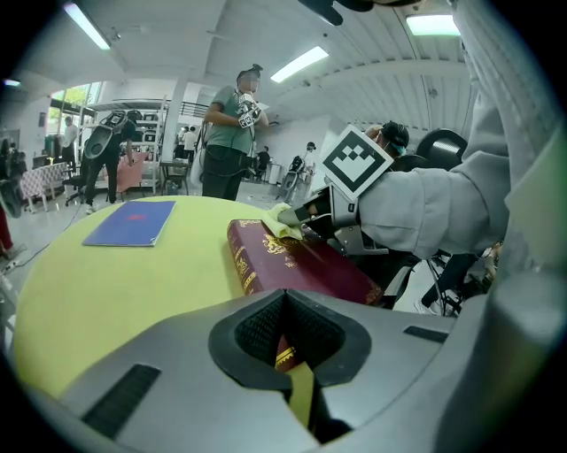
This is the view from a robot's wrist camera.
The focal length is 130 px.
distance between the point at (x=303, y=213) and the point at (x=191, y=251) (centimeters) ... 18.5
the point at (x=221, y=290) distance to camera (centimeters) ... 14.7
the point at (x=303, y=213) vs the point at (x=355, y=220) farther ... point at (x=303, y=213)
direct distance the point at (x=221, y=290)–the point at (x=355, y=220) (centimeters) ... 18.4
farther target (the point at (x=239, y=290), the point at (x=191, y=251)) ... point at (x=191, y=251)
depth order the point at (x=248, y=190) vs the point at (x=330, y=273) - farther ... point at (x=248, y=190)
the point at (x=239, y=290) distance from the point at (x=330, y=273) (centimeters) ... 11.8
